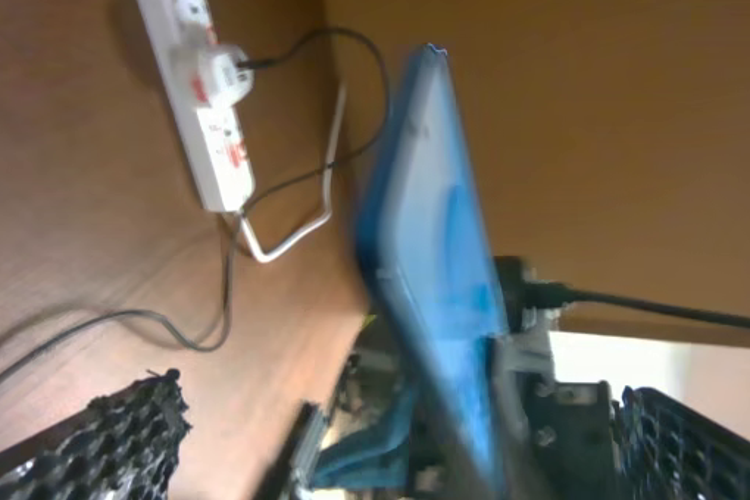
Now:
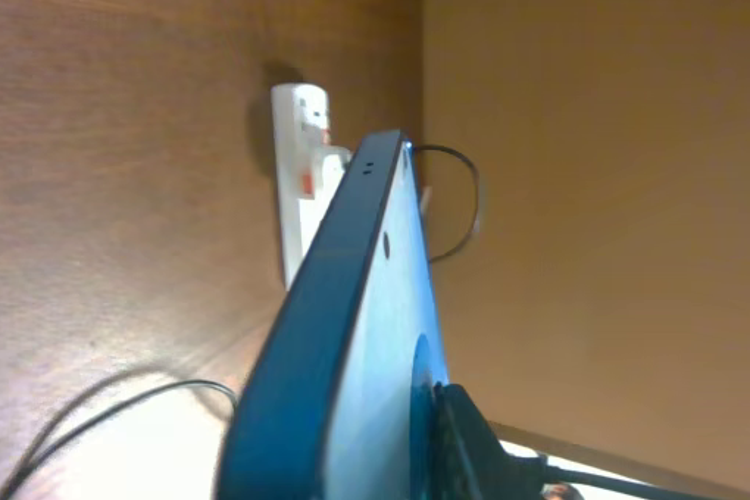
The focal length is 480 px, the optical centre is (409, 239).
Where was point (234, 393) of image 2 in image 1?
[170, 319]
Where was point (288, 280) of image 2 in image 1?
[204, 198]
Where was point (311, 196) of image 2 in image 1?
[207, 104]
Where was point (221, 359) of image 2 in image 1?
[146, 289]
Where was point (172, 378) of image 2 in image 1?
[94, 314]
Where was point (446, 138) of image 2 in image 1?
[353, 28]
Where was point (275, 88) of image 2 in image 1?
out of view
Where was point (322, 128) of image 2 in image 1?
[205, 26]
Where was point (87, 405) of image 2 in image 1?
out of view
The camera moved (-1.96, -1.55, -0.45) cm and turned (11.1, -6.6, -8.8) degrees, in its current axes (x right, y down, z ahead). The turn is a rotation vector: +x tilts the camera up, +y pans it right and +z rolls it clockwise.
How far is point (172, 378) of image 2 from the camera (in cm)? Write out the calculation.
Same point in image 1: (94, 314)
Lens distortion: small
Corrected for the turn = (94, 314) rotated by (-11.1, 6.6, 8.8) degrees = (143, 360)
Shift in x = 143 - 172 = -29 px
Pixels from centre = 143 - 409 = -266 px
Depth = (focal length * move right - pixels from centre * move ahead) / shift = (480 * (-1.96) - (-266) * (-0.45)) / (-29) = (-940.8 - 119.7) / (-29) = -1060.5 / (-29) = 36.6 cm
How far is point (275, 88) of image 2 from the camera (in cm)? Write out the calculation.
Same point in image 1: out of view, so can't triangulate
Estimated depth ~ 43.2 cm
